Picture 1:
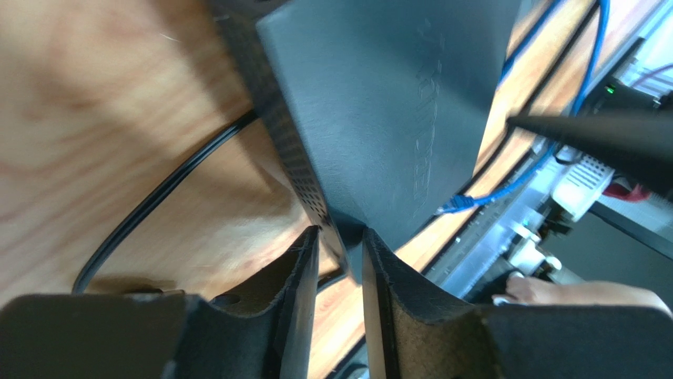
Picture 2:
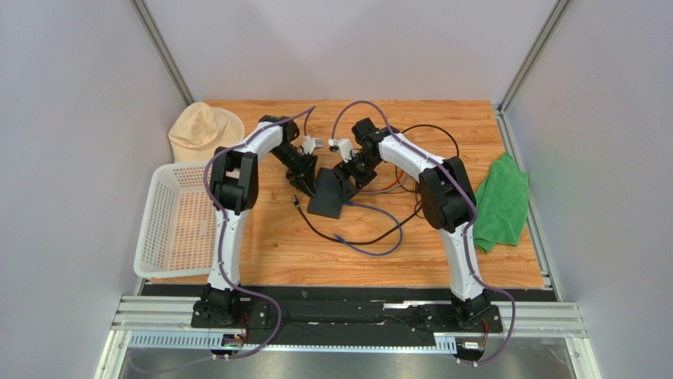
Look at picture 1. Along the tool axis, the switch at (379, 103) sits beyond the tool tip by 6 mm.
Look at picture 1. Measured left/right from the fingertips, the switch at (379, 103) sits 12 mm right.
